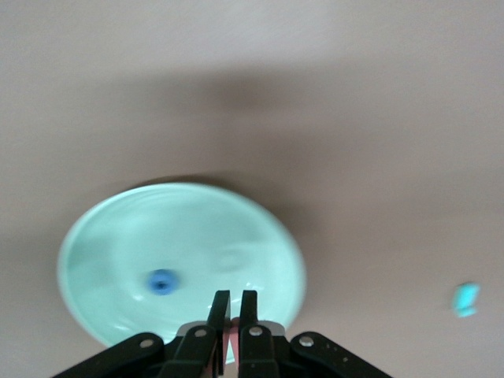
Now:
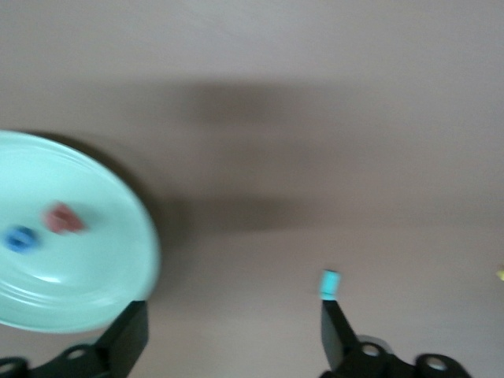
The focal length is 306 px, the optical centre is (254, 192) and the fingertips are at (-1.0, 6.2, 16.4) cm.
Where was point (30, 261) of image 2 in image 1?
[172, 301]
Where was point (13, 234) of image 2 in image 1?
[153, 279]
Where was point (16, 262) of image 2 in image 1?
[160, 305]
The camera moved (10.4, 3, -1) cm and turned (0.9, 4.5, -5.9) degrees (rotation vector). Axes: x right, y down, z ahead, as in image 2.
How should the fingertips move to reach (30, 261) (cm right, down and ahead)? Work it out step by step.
Match in image 1: (172, 301)
Lens distortion: small
With the camera's turn undone = (172, 301) rotated by (-0.9, -4.5, 5.9) degrees = (134, 299)
Shift in x = 134 − 30 = 104 px
Pixels from centre = 134 − 254 = -120 px
Depth = (focal length × move right − pixels from centre × move ahead) / shift = (306 × 10.4 − (-120) × (-1)) / 104 = (3182.4 − 120) / 104 = 3062.4 / 104 = 29.4 cm
Right of the camera ≈ -21.8 cm
Down from the camera ≈ 6.8 cm
From the fingertips = (right, down, depth) − fingertips = (-21.8, 6.8, 29.4) − (-1.0, 6.2, 16.4) = (-20.8, 0.6, 13.0) cm
If I closed now, would that point be between the fingertips? no
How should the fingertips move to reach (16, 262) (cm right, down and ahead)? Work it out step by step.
Match in image 1: (160, 305)
Lens distortion: small
With the camera's turn undone = (160, 305) rotated by (-0.9, -4.5, 5.9) degrees = (120, 302)
Shift in x = 120 − 16 = 104 px
Pixels from centre = 120 − 254 = -134 px
Depth = (focal length × move right − pixels from centre × move ahead) / shift = (306 × 10.4 − (-134) × (-1)) / 104 = (3182.4 − 134) / 104 = 3048.4 / 104 = 29.3 cm
Right of the camera ≈ -23.0 cm
Down from the camera ≈ 6.8 cm
From the fingertips = (right, down, depth) − fingertips = (-23.0, 6.8, 29.3) − (-1.0, 6.2, 16.4) = (-22.0, 0.6, 12.9) cm
If I closed now, would that point be between the fingertips? no
